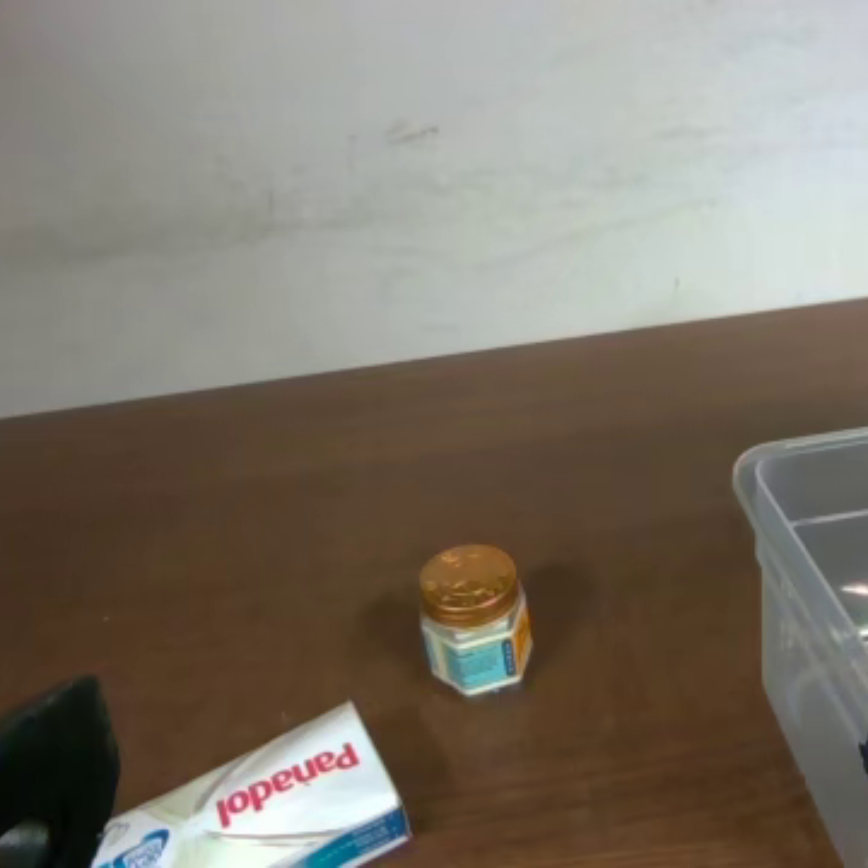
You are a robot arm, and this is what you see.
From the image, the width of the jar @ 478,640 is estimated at 4.3 cm.
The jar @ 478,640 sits 30.7 cm from the camera.
